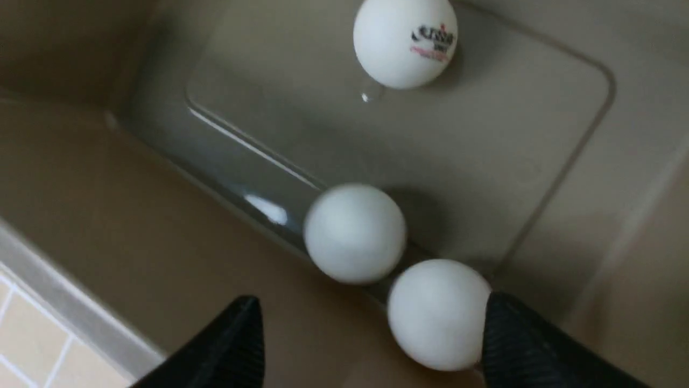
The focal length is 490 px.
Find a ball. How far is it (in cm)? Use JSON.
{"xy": [355, 229], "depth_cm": 17.8}
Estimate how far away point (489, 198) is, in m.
0.201
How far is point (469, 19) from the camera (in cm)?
20.6
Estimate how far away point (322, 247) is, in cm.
18.3
